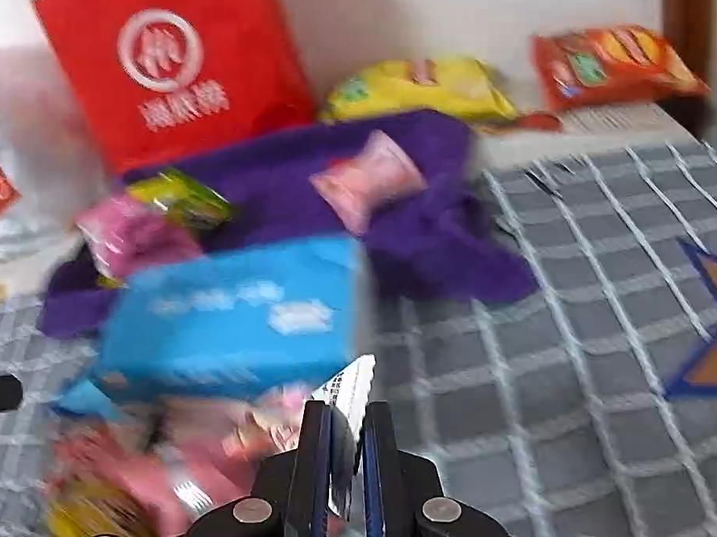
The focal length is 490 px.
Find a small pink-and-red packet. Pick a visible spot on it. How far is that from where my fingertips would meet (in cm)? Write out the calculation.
Where the fingertips would meet: pixel (351, 426), depth ≈ 12.9 cm
Small pink-and-red packet: pixel (382, 174), depth ≈ 35.8 cm
Forward = object depth - fingertip depth = 35.8 - 12.9 = 22.9 cm
Right of the fingertips ≈ 2.6 cm
Down from the fingertips ≈ -12.6 cm
Distance = √(forward² + right² + down²) = √(22.9² + 2.6² + (-12.6)²) = 26.3 cm
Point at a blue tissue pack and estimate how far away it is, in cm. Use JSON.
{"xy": [256, 319], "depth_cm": 23.8}
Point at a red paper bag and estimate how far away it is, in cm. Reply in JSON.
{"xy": [169, 36], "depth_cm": 39.6}
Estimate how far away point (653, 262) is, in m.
0.268
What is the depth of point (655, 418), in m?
0.199
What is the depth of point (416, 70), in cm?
47.4
